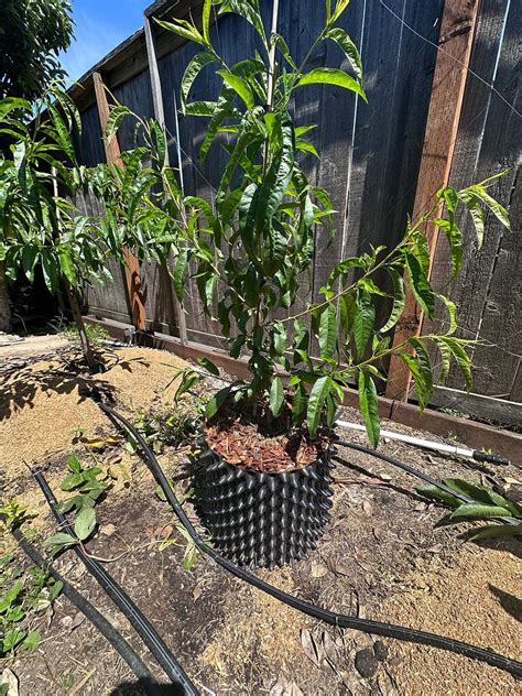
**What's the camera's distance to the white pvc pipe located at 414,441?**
Roughly 1243 millimetres

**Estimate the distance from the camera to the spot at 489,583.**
Roughly 828 millimetres

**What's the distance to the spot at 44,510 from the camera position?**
Roughly 1069 millimetres

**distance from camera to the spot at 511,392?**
Roughly 1177 millimetres

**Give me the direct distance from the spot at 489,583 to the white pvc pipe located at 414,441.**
Roughly 467 millimetres

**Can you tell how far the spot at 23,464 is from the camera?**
Roughly 1232 millimetres

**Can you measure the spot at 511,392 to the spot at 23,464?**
Roughly 1599 millimetres

